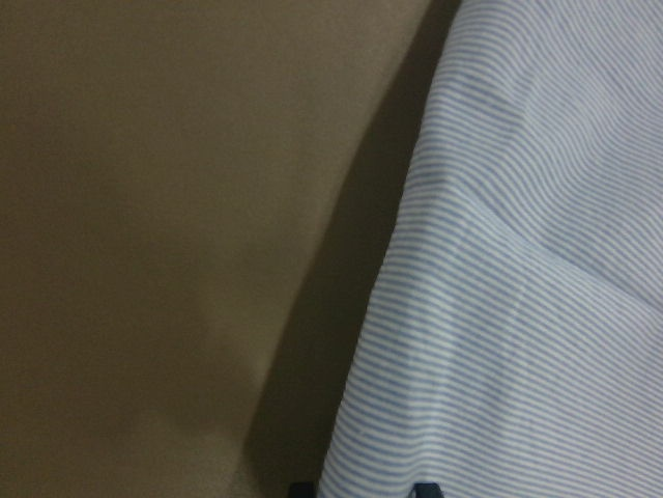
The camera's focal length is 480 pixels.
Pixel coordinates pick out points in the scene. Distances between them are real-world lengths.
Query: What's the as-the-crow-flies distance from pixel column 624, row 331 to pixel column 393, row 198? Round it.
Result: ~11 cm
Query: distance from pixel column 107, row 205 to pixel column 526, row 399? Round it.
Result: It's about 16 cm.
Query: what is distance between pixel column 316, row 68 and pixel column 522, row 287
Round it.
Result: Best guess: 10 cm.
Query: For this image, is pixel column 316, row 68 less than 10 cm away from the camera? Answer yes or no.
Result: No
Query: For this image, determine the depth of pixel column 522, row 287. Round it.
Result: Looks like 17 cm.
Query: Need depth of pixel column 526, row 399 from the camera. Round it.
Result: Approximately 18 cm.
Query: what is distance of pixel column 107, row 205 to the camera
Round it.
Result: Somewhere near 14 cm.
